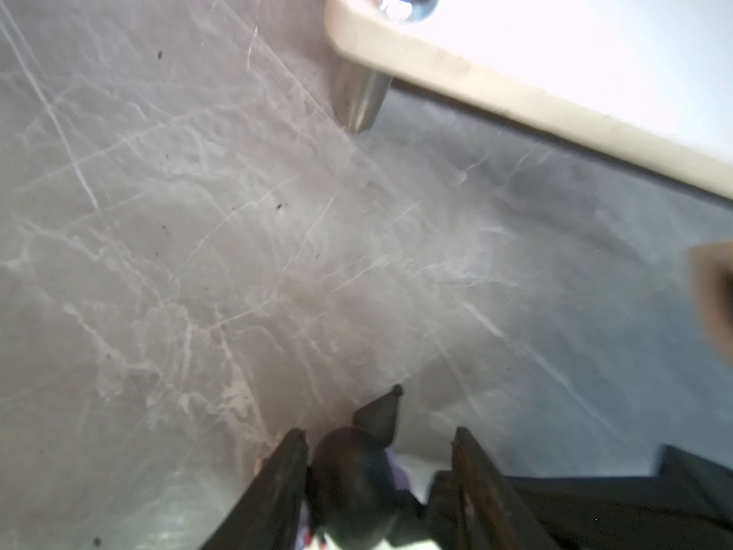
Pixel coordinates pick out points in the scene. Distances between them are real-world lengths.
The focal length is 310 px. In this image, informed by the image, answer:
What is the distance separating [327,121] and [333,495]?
0.150m

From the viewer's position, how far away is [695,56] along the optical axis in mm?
134

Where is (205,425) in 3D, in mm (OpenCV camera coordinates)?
(-62, 54, 123)

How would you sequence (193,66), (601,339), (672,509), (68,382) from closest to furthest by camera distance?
(672,509) < (68,382) < (193,66) < (601,339)

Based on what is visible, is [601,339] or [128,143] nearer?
[128,143]

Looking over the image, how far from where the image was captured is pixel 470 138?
17.6 cm

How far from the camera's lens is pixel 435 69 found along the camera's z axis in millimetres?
106

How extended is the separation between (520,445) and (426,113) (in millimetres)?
172

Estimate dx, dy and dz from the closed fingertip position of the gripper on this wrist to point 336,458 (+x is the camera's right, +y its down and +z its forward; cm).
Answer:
(-1.5, 1.0, 1.1)

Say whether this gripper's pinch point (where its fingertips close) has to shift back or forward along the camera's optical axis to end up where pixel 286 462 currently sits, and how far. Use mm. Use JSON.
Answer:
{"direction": "back", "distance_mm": 18}

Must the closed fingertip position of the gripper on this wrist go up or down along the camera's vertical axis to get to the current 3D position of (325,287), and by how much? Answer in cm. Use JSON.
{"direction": "up", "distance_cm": 4.4}

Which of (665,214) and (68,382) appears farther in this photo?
(665,214)

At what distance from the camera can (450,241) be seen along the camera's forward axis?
0.531ft

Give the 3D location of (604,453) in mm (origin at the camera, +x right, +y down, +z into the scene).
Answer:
(131, 92, 165)

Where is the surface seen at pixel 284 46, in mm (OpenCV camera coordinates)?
(-41, -109, 156)

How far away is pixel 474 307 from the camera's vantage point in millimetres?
159

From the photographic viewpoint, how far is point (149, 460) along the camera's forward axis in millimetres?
117

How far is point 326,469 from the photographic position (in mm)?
107

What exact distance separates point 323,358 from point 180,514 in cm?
7.1

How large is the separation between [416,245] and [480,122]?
0.086m

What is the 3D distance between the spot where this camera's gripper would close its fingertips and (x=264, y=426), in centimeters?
5.6

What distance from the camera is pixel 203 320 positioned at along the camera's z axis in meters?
0.129

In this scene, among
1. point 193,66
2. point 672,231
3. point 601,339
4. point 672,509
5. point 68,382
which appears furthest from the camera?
point 672,231

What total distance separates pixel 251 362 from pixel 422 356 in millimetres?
76

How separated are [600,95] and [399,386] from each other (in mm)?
139

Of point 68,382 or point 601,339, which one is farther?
point 601,339

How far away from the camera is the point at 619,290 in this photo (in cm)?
18.6
